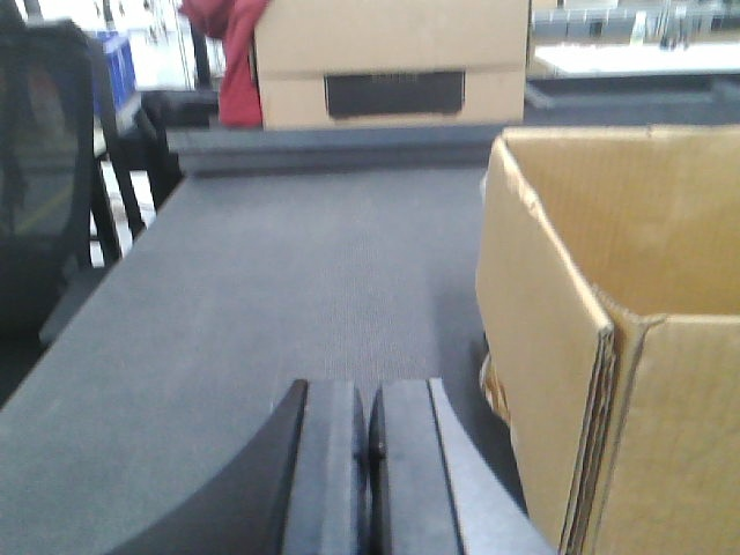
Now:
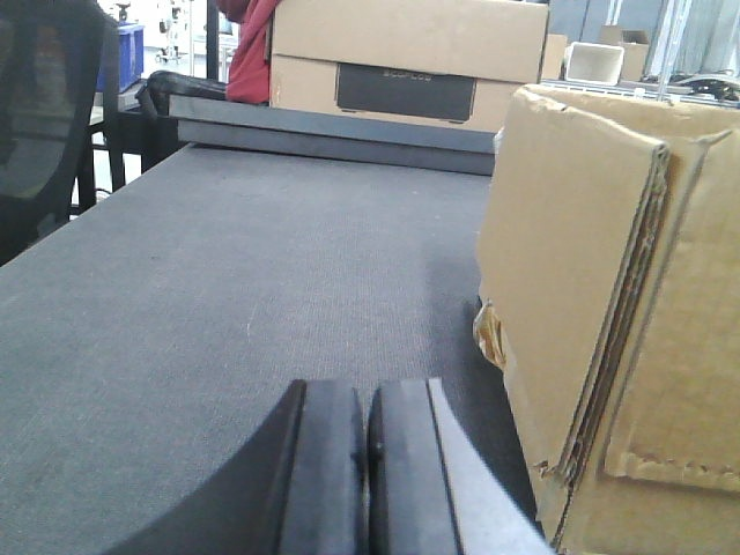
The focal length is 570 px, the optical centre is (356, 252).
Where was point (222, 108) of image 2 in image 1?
[218, 139]
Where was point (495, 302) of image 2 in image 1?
[496, 356]
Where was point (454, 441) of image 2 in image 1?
on the gripper
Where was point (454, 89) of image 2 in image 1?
[443, 84]
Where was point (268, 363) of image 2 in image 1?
hidden
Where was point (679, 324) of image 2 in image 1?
[640, 469]
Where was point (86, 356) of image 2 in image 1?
[131, 463]
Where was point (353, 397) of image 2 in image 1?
on the gripper
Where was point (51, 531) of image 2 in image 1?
out of view
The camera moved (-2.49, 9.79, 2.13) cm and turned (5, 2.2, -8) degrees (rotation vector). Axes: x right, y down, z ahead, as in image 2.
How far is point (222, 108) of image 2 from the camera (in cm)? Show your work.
In image 1: (218, 139)
Lens distortion: small
Without the rotation = (218, 139) rotated by (-5, -2.2, 8) degrees = (211, 170)
Parallax in y = 170 - 108 = 62 px
Pixels from centre = 170 - 252 = -82 px
Depth = (focal length * move down - pixels from centre * move ahead) / parallax = (570 * 9.79 - (-82) * 2.13) / 62 = (5580.3 - (-174.66)) / 62 = 5754.96 / 62 = 92.8 cm
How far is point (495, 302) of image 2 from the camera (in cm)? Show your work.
In image 1: (496, 356)
Lens distortion: small
Without the rotation = (496, 356) rotated by (-5, -2.2, 8) degrees = (456, 425)
Parallax in y = 425 - 302 = 123 px
Pixels from centre = 425 - 252 = 173 px
Depth = (focal length * move down - pixels from centre * move ahead) / parallax = (570 * 9.79 - 173 * 2.13) / 123 = (5580.3 - 368.49) / 123 = 5211.81 / 123 = 42.4 cm
